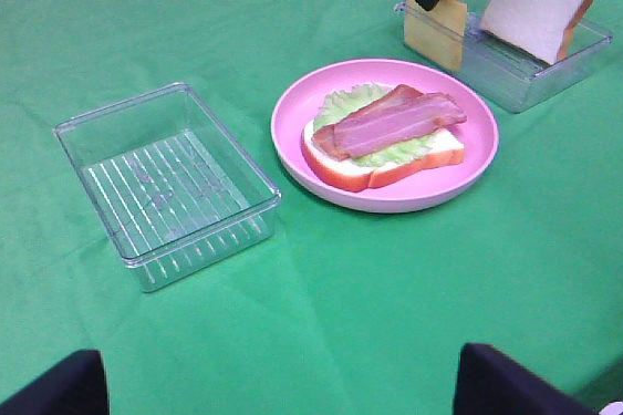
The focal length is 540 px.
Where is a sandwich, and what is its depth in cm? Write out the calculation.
Pixel: (373, 135)
Endpoints: (303, 154), (461, 110)
Span in pixels = √((461 − 303)² + (154 − 110)²) = 164 px
Real span ≈ 15.6 cm
Distance = focal length × real span / span in pixels = 540 × 15.6 / 164 = 51.4 cm
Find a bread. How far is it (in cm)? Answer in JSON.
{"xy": [538, 27], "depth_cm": 61.0}
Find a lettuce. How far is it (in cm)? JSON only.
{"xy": [341, 102], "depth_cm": 54.4}
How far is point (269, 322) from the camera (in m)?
0.41
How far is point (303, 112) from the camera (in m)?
0.56
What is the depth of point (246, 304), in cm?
42.5
